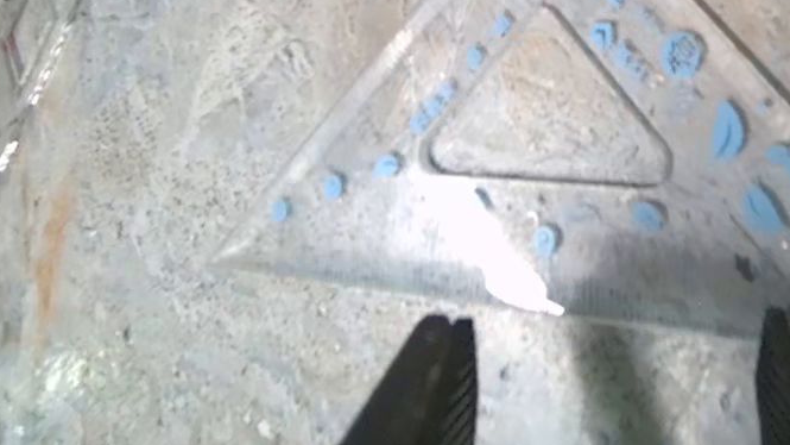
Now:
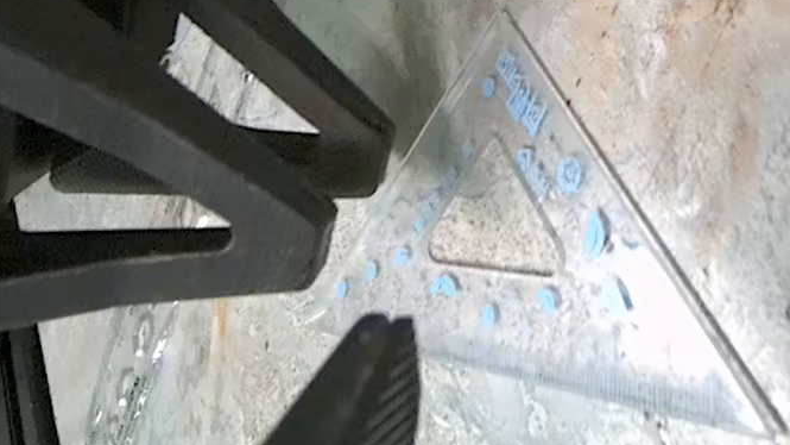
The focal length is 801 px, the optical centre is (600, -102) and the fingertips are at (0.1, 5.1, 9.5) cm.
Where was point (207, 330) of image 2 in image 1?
[16, 301]
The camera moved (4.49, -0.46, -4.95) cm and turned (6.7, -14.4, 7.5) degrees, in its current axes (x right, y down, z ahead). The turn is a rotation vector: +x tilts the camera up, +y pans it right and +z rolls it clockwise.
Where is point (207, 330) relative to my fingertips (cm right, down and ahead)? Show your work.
Same point in image 1: (16, 301)
Lens distortion: small
With the camera's turn undone = (16, 301) rotated by (-6.7, 14.4, -7.5) degrees = (310, 421)
Parallax in x = 310 - 207 = 103 px
Pixels from centre = 310 - 600 = -290 px
Depth = (focal length · move right - pixels from centre · move ahead) / parallax = (801 · 4.49 - (-290) · (-4.95)) / 103 = (3596.49 - 1435.5) / 103 = 2160.99 / 103 = 21.0 cm
Right of the camera ≈ -10.4 cm
Down from the camera ≈ 10.6 cm
Offset = (right, down, depth) - fingertips = (-10.4, 10.6, 21.0) - (0.1, 5.1, 9.5) = (-10.5, 5.5, 11.5) cm
Would the fingertips close on that exact spot? no
